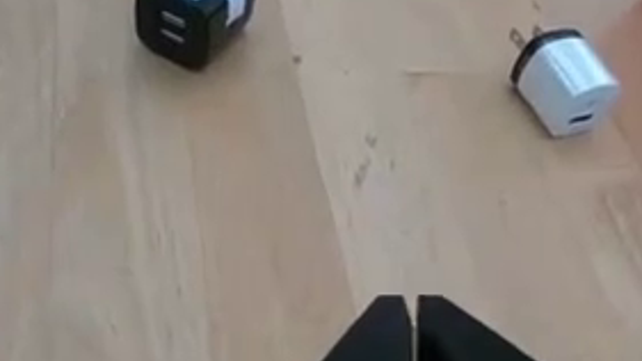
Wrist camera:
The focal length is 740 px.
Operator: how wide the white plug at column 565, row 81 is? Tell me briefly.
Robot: Approximately 3.4cm.
